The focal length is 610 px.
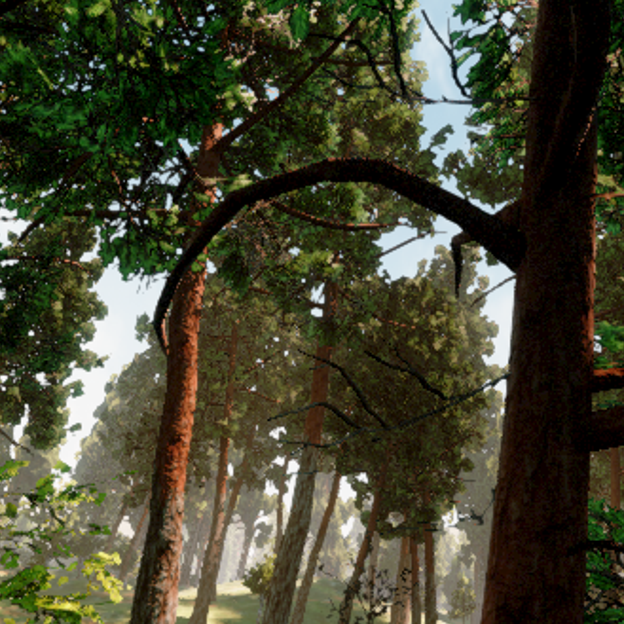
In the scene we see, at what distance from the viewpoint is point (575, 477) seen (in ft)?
9.07

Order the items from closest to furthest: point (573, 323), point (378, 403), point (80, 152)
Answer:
point (573, 323)
point (80, 152)
point (378, 403)

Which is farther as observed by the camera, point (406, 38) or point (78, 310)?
point (78, 310)

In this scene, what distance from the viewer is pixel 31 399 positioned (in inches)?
1453

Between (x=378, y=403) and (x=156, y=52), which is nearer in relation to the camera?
(x=156, y=52)

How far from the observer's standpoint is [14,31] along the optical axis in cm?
1682

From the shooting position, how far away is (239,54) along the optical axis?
19.6 m

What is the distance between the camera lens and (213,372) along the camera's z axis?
4971 centimetres

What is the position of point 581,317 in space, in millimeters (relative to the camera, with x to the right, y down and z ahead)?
(1365, 41, 3046)

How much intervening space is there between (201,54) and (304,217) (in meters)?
13.6

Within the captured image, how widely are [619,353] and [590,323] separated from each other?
108 feet

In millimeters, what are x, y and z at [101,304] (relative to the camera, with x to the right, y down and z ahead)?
(-14066, -323, 41181)

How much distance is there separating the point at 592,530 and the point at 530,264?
195cm

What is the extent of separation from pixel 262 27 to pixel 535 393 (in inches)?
750

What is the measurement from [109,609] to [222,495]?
15523 mm

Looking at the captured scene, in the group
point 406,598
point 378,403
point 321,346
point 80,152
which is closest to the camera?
point 80,152

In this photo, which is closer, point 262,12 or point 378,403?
point 262,12

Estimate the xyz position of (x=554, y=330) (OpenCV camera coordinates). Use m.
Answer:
(1.22, 0.11, 3.01)

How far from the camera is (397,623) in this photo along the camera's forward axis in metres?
49.6

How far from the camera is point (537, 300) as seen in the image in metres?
3.11

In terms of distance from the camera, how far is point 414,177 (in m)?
3.38

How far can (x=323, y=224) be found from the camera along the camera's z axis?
17.4 m

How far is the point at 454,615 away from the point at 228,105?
70450 millimetres
